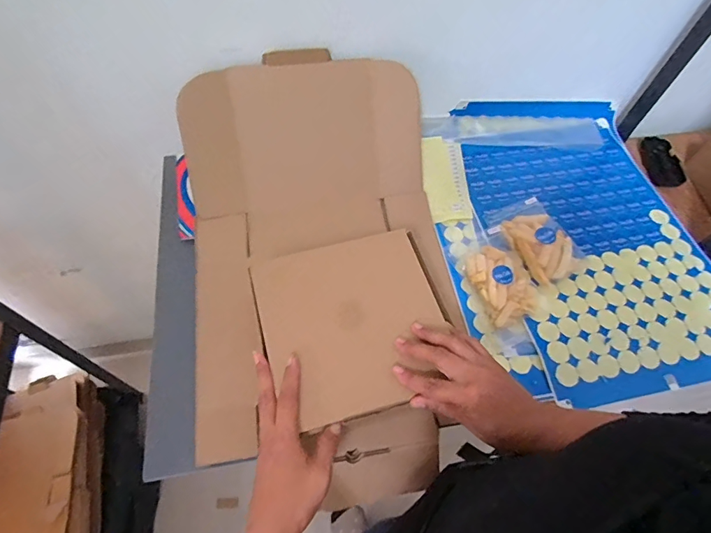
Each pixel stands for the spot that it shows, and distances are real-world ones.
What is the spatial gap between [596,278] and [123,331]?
1.243 meters

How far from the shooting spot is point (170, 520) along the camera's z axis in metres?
1.179

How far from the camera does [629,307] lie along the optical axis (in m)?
0.606

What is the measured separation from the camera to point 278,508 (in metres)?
0.369

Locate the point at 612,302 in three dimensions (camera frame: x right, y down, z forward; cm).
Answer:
(36.6, 5.1, 60.9)

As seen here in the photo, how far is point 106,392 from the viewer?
3.774ft

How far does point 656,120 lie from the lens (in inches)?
43.71

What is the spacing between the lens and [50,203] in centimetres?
79.4

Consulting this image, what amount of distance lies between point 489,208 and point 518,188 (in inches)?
2.76

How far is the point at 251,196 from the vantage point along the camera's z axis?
63.7 centimetres

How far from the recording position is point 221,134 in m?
0.600

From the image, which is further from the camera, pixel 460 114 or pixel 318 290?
pixel 460 114

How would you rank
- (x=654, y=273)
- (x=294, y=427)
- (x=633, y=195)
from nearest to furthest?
(x=294, y=427) < (x=654, y=273) < (x=633, y=195)

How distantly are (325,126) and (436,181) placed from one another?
8.26 inches

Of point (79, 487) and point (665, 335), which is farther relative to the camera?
point (79, 487)

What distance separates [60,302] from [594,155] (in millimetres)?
1267

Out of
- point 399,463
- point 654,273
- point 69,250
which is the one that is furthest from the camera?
point 69,250

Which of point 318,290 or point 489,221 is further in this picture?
point 489,221

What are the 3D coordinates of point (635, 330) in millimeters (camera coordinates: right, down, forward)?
(383, 88, 587)

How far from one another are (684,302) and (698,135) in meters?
0.386

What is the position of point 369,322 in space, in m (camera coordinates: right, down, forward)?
(0.016, 0.065, 0.495)

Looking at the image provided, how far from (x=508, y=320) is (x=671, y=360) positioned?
22.1cm

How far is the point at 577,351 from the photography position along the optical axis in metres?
0.573
